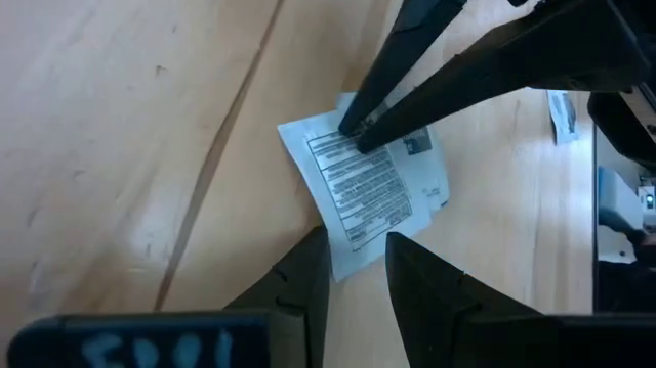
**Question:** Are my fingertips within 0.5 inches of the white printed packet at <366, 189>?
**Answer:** no

